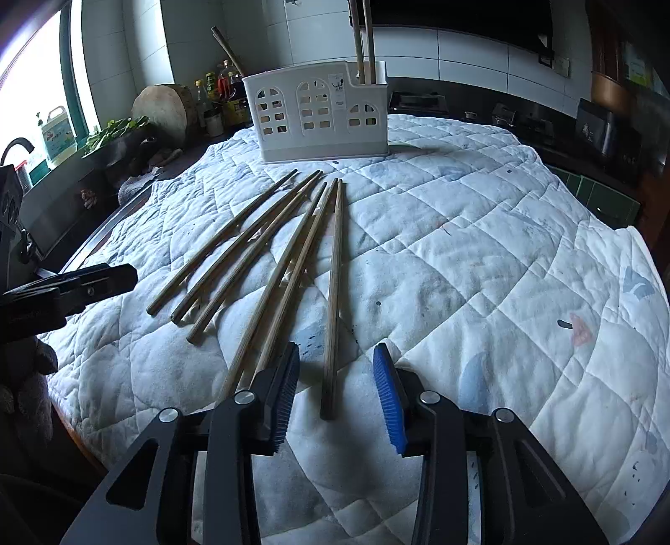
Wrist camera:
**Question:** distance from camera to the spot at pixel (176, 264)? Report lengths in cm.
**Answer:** 20.8 centimetres

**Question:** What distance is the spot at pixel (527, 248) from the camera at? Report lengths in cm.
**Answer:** 17.3 centimetres

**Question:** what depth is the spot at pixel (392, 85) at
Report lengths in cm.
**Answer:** 84.2 centimetres

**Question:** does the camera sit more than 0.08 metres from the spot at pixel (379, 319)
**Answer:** Yes

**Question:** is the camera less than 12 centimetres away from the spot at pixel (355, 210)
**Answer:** No

